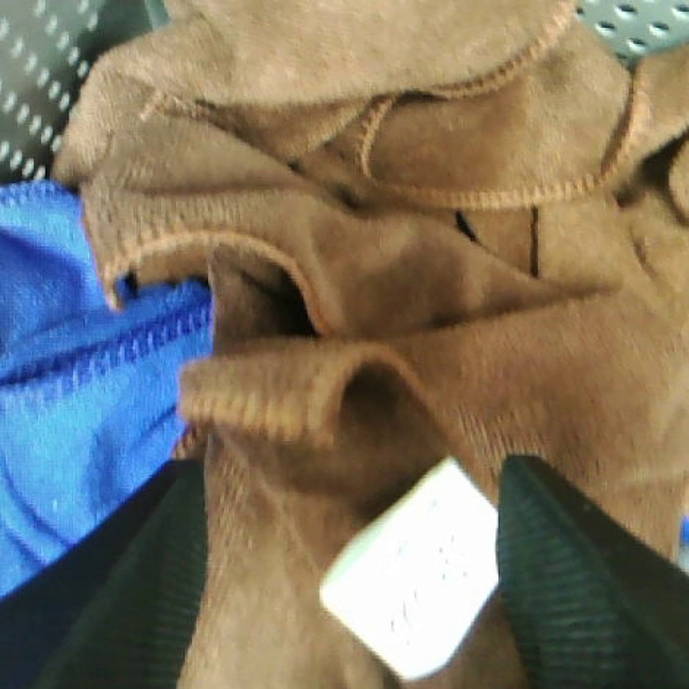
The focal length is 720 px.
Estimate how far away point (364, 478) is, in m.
0.152
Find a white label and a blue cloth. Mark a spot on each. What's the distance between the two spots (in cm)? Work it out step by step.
White label: pixel (412, 582), depth ~ 14.2 cm
Blue cloth: pixel (34, 409), depth ~ 15.4 cm
Difference across the image ~ 8.5 cm
Depth difference = 15.4 - 14.2 = 1.2 cm
Total distance = sqrt(difference across the image**2 + depth difference**2) = sqrt(8.5**2 + 1.2**2) = 8.6 cm
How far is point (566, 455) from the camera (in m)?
0.162
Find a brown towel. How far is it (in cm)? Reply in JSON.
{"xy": [480, 242], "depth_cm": 20.8}
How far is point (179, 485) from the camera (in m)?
0.104
